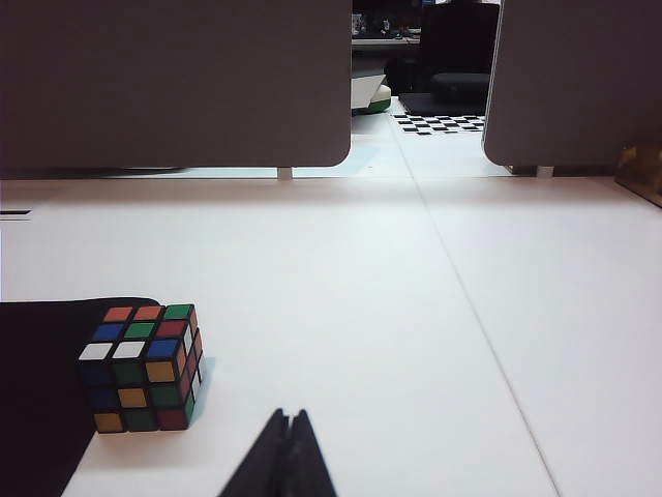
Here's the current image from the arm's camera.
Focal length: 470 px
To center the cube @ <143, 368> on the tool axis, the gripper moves 0.11 metres left and 0.12 metres down.
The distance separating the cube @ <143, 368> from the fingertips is 0.21 metres.
